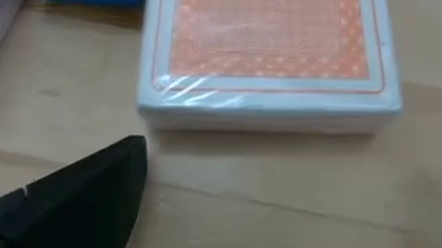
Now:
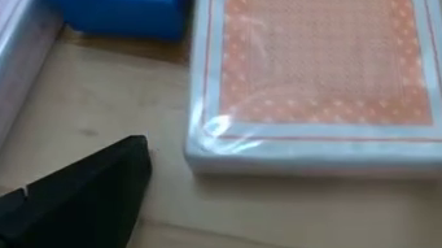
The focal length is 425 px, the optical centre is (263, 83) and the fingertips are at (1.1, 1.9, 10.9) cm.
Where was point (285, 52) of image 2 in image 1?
[233, 14]
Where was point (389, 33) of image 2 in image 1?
out of view
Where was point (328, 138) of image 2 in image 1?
[271, 90]
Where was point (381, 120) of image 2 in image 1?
[321, 74]
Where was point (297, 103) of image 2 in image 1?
[242, 59]
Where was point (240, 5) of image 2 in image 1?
out of view
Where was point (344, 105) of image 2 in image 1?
[287, 61]
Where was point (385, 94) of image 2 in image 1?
[326, 51]
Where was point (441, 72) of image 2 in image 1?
[379, 32]
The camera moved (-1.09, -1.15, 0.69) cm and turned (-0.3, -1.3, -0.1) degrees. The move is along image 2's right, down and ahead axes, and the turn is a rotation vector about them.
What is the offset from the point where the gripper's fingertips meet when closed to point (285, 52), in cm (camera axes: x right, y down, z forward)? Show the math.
Same point in image 1: (233, 14)
Lens distortion: small
Without the rotation = (233, 14) rotated by (0.3, 1.3, 0.1) degrees = (243, 12)
Shift in x = 243 - 285 = -42 px
Pixels from centre = 243 - 263 = -20 px
Depth = (focal length * move right - pixels from centre * move ahead) / shift = (425 * (-1.09) - (-20) * 0.69) / (-42) = (-463.25 - (-13.8)) / (-42) = -449.45 / (-42) = 10.7 cm
Right of the camera = (x - centre x) * depth / focal length = (285 - 263) * 10.7 / 425 = 0.6 cm
Down from the camera = (y - centre y) * depth / focal length = (52 - 83) * 10.7 / 425 = -0.8 cm
Offset = (right, down, depth) - fingertips = (0.6, -0.8, 10.7) - (1.1, 1.9, 10.9) = (-0.5, -2.7, -0.2) cm
Between the fingers? no
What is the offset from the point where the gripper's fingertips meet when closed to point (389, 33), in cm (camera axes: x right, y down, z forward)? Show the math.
Same point in image 1: out of view, so can't triangulate
Estimated depth: about 11.2 cm
Right of the camera = (x - centre x) * depth / focal length = (389 - 263) * 11.2 / 425 = 3.3 cm
Down from the camera = (y - centre y) * depth / focal length = (33 - 83) * 11.2 / 425 = -1.3 cm
Offset = (right, down, depth) - fingertips = (3.3, -1.3, 11.2) - (1.1, 1.9, 10.9) = (2.2, -3.2, 0.3) cm
Between the fingers? no
